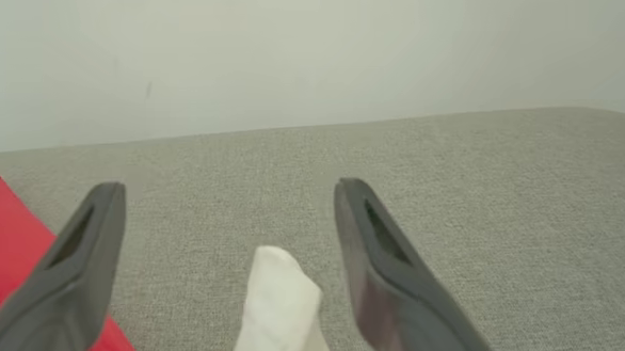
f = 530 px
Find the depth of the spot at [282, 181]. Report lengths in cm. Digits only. 37
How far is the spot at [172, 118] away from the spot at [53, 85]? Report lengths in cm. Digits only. 14
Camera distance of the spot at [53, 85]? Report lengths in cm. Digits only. 58
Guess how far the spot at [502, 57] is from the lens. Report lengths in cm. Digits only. 61
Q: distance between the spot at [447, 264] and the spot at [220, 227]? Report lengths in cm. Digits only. 13
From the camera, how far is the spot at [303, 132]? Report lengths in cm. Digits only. 45
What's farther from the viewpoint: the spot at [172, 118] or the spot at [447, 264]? spot at [172, 118]
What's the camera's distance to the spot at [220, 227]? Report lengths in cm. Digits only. 31
